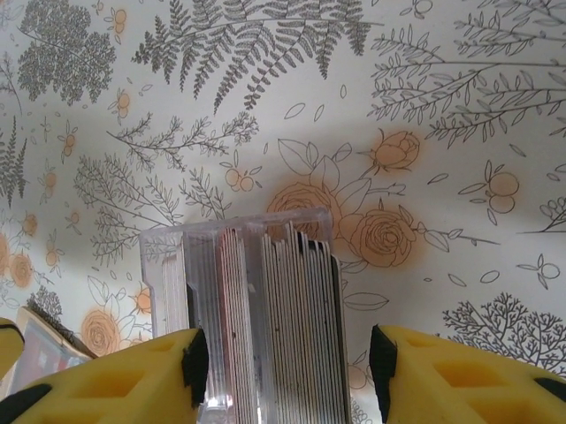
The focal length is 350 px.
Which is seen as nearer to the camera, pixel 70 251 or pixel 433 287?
pixel 433 287

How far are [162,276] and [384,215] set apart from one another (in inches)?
4.01

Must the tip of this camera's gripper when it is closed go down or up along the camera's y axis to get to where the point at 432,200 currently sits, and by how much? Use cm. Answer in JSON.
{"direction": "up", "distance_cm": 4.0}

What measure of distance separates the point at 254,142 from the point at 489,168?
4.45 inches

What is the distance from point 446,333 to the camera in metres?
0.145

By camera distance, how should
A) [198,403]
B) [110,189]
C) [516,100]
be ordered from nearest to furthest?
1. [198,403]
2. [516,100]
3. [110,189]

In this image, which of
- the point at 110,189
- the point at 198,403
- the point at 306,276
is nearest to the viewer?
the point at 198,403

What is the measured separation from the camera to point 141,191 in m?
0.224

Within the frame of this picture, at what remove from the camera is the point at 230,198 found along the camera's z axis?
0.194m

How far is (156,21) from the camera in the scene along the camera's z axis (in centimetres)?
22.1

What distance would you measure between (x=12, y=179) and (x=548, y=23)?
37.2 centimetres

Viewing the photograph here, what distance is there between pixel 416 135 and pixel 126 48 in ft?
0.657

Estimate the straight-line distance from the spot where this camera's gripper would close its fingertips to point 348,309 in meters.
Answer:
0.077

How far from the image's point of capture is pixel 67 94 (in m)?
0.260

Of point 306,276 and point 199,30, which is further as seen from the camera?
point 199,30

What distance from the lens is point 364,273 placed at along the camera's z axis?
161 millimetres

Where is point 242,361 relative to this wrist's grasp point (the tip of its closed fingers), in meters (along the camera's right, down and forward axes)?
(-0.015, 0.014, 0.020)

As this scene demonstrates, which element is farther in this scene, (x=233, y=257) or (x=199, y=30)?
(x=199, y=30)

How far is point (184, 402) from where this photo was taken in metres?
0.075

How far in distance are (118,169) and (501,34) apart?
0.744 feet

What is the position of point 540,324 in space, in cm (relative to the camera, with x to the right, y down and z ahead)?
(9.8, 4.3, 13.1)

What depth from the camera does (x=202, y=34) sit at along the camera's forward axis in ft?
0.672

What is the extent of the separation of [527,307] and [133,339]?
0.720 ft

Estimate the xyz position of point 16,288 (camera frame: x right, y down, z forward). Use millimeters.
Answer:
(-225, 64, 285)

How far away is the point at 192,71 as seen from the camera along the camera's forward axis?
207 millimetres

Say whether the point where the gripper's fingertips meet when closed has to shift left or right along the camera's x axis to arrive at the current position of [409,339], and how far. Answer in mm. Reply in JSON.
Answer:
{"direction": "right", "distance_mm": 28}

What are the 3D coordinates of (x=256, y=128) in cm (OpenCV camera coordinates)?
(-1.6, -4.5, 18.7)
